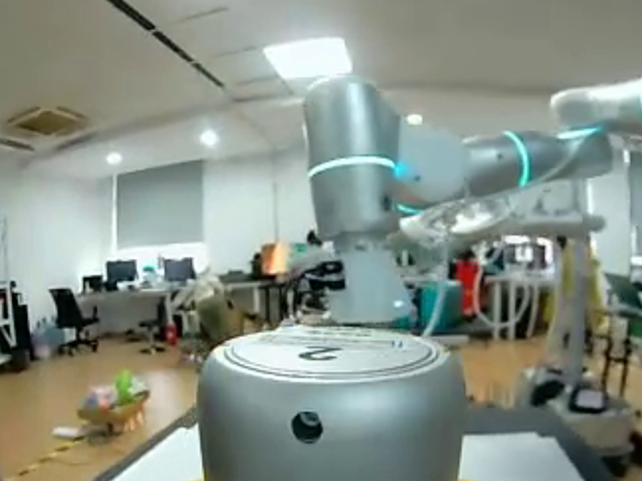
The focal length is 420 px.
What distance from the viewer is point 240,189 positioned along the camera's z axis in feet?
17.117

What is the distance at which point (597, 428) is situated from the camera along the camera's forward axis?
4.701 ft

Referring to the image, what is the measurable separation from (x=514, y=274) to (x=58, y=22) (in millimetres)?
4758

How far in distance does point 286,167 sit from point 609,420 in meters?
4.468

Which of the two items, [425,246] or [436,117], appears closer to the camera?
[425,246]

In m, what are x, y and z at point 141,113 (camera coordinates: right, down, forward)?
(-1.834, -1.358, 3.931)

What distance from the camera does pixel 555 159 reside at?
61.0 centimetres

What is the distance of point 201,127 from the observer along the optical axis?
4.455 meters

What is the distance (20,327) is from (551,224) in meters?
5.307

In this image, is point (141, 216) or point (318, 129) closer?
point (318, 129)

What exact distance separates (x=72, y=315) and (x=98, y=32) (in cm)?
354.7

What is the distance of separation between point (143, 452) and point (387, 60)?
3.351 metres

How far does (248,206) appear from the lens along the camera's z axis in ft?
17.053

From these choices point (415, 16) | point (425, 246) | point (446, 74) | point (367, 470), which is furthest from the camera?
point (446, 74)

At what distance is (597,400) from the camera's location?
1.599m

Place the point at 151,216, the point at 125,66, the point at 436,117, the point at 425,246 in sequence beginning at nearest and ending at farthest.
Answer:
the point at 425,246
the point at 125,66
the point at 436,117
the point at 151,216

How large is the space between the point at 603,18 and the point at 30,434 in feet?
15.663

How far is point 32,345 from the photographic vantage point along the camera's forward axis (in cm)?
414.6

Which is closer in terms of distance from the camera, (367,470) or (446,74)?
(367,470)

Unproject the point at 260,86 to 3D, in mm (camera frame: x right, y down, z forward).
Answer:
(-561, -1448, 3699)

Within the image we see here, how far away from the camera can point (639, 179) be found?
3711mm

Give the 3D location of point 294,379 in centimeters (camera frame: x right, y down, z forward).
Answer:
(-0.4, 2.2, 6.3)

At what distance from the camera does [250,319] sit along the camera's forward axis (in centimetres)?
393.2
